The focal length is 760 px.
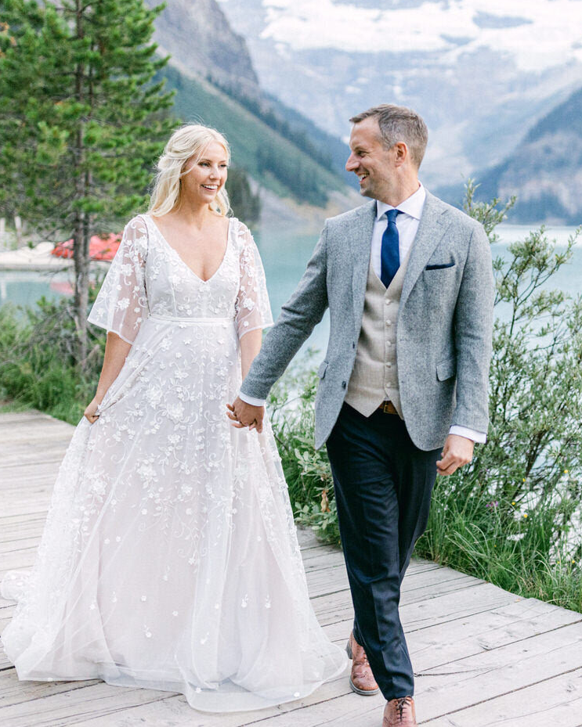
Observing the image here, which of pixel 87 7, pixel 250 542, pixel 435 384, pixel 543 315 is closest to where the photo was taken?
pixel 435 384

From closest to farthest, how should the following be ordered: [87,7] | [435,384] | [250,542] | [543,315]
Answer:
1. [435,384]
2. [250,542]
3. [543,315]
4. [87,7]

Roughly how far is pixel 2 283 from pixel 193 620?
15.1 metres

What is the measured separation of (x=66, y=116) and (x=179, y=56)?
32.8 metres

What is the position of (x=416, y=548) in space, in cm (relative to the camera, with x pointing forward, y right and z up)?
(358, 59, -87)

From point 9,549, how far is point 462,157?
53.3 ft

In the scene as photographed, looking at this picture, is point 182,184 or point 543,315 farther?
point 543,315

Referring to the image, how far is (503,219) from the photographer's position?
3.77 meters

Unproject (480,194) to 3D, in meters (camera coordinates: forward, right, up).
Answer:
(3.89, 0.97, 0.86)

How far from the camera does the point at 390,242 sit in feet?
6.68

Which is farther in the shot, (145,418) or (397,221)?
(145,418)

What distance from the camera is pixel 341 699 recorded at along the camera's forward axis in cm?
232

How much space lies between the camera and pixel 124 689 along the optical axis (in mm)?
2355

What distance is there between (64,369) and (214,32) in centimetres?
5386

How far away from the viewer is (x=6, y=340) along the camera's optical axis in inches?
305

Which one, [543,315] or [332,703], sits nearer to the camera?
[332,703]

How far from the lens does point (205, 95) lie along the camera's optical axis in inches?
1021

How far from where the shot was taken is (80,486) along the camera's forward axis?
2.48 meters

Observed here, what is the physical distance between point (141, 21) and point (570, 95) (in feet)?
79.5

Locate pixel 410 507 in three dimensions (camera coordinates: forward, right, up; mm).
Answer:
(2150, 336, -407)

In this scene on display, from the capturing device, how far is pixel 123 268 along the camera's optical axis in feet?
8.13

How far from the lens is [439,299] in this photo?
1994 mm

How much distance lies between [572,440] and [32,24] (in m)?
6.03
